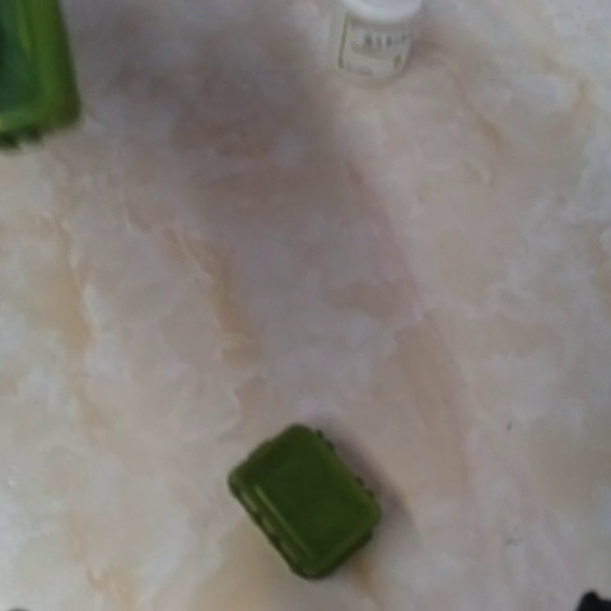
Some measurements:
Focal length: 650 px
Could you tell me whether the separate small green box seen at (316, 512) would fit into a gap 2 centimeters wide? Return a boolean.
false

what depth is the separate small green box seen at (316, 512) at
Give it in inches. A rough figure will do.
approx. 7 inches

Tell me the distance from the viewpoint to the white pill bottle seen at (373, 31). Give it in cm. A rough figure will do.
approx. 24 centimeters

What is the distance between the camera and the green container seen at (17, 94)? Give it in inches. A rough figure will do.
approx. 4 inches

